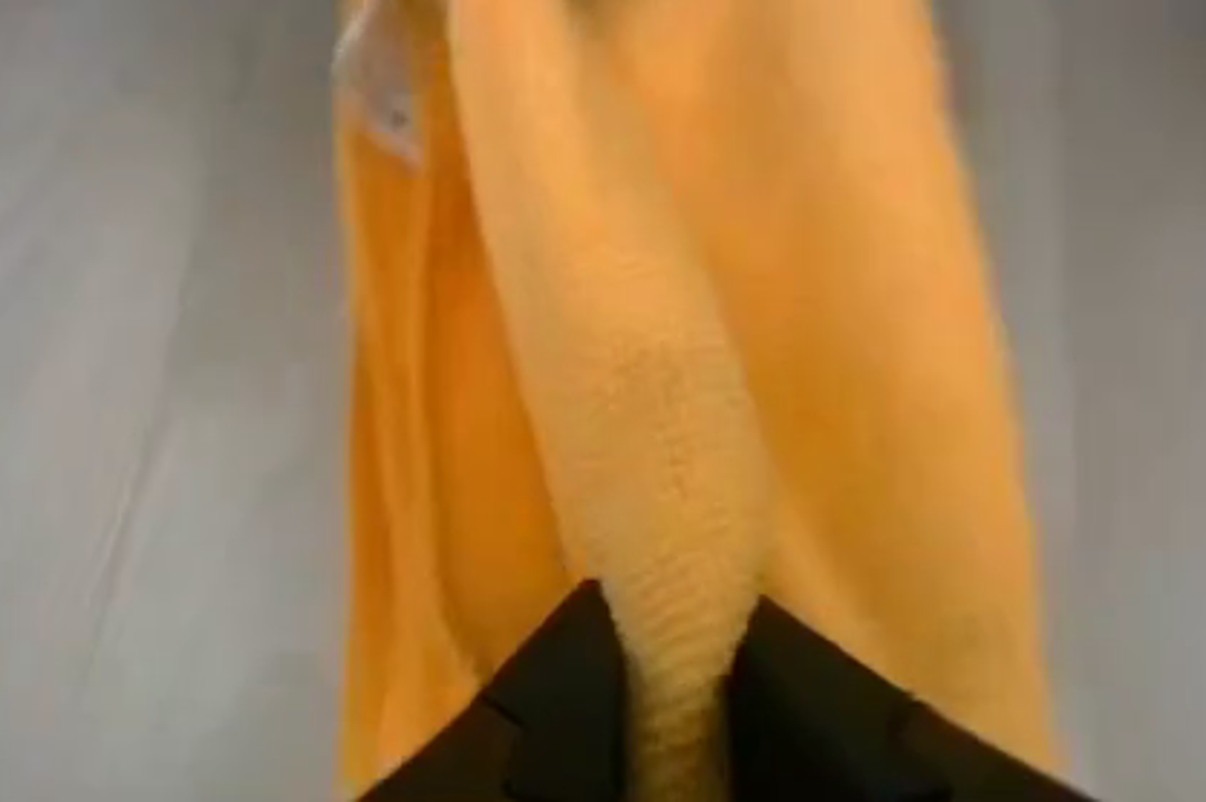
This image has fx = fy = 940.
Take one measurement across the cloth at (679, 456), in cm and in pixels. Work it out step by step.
Actual size ~ 9.2 cm
Endpoints: (354, 458), (1018, 455)
Apparent size = sqrt((1018 - 354)**2 + (458 - 455)**2) = 664 px
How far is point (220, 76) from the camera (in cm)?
15.9
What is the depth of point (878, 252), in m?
0.120
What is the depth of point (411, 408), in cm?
13.1
